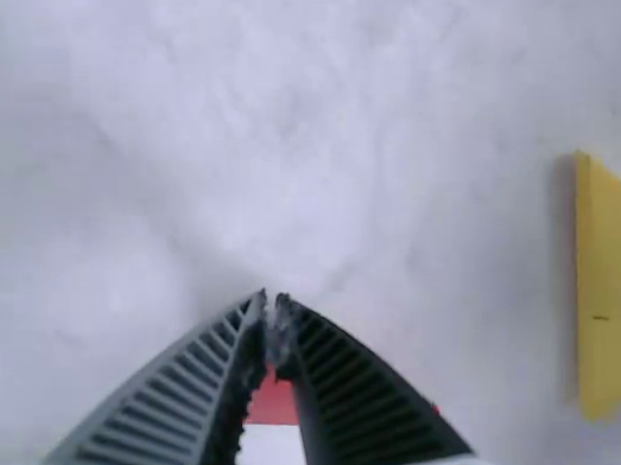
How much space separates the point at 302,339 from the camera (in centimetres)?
11.7

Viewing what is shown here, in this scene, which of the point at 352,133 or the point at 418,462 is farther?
the point at 352,133

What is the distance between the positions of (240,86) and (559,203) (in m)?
0.099

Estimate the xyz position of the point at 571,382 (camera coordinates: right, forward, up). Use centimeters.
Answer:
(8.8, 18.5, -5.0)

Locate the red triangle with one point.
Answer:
(272, 401)

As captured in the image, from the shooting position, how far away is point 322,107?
14.7 centimetres

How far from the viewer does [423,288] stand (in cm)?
17.0

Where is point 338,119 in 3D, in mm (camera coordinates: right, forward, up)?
(8, 148, 32)

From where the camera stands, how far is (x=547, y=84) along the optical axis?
14.6cm

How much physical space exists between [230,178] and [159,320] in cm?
5.4

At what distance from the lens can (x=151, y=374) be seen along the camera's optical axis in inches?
3.83

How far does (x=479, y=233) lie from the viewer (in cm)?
16.3

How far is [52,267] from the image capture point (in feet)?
0.541

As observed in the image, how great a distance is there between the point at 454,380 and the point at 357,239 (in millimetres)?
62

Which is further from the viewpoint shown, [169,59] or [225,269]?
[225,269]

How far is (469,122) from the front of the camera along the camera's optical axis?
0.150 metres

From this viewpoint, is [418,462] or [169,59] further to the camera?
[169,59]
